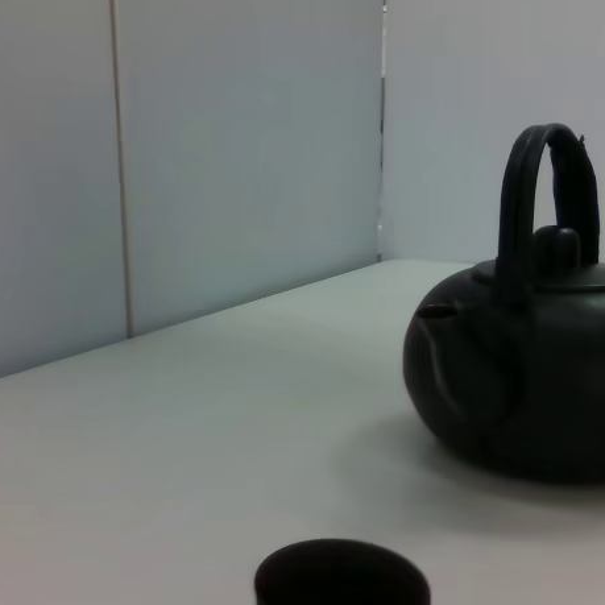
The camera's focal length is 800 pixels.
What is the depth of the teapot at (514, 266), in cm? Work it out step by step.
Physical size ≈ 15.0 cm
Endpoints: (514, 143), (514, 477)
Apparent size = 477 - 143 = 334 px
Distance from the camera = focal length × physical size / apparent size = 800 × 15.0 / 334 = 35.9 cm
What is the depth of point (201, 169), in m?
0.68
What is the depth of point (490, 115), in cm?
84.3
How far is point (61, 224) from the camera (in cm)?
57.4
